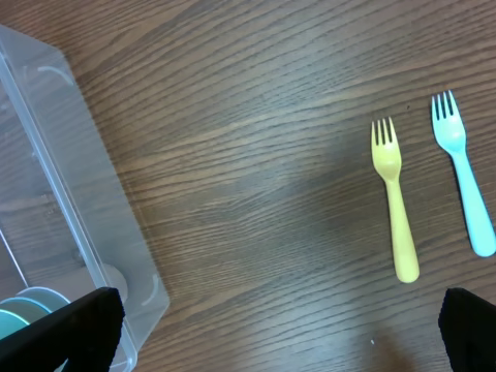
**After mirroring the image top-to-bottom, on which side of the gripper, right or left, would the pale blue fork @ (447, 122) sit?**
right

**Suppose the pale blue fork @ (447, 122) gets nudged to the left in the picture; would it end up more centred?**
yes

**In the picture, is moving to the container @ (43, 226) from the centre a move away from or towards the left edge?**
towards

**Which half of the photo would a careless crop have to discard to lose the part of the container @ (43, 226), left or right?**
left

